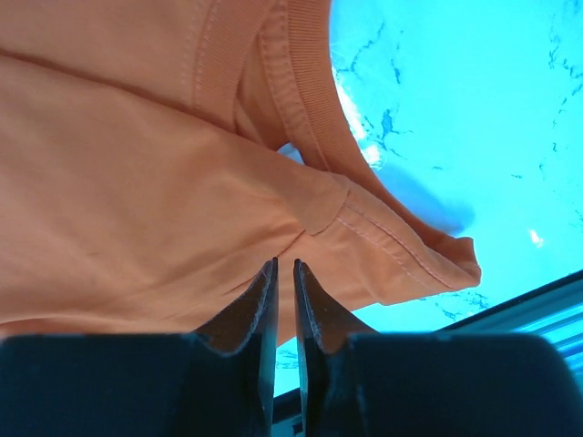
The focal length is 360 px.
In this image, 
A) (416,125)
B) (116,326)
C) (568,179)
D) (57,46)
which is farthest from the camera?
(116,326)

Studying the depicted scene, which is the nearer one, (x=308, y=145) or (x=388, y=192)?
(x=308, y=145)

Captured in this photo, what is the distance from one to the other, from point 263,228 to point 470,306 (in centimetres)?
16.6

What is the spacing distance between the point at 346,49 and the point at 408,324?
19.4 cm

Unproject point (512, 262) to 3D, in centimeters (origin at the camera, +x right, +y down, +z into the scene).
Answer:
(14.4, 2.8, 22.8)

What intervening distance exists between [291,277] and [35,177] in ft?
0.448

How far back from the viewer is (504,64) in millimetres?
154

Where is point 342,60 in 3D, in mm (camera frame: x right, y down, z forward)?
(22, -66, 147)

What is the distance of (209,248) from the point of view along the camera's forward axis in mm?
194

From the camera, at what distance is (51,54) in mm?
136

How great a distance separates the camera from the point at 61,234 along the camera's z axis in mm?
184

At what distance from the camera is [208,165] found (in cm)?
16.2

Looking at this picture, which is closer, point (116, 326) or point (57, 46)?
point (57, 46)

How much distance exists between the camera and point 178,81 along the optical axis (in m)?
0.145

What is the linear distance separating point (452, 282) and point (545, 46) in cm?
11.3

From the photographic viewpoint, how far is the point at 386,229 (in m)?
0.167

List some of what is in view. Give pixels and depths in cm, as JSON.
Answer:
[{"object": "collar", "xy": [301, 82], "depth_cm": 14.9}]

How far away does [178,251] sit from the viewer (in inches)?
7.76
